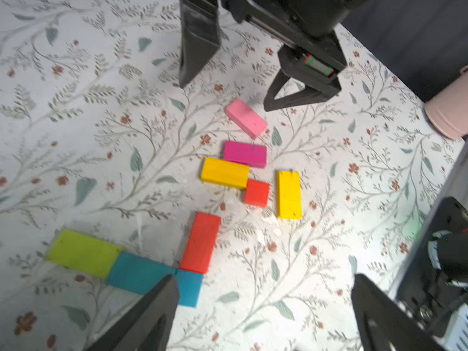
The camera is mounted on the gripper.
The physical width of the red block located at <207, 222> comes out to 0.029 m.
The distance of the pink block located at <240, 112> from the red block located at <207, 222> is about 0.153 m.
